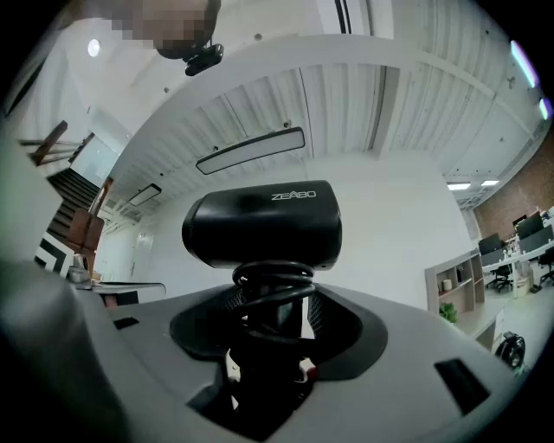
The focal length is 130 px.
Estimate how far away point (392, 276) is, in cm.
86.6
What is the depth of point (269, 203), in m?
0.09
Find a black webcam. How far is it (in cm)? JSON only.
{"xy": [262, 226], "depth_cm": 8.9}
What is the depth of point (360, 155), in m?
1.45
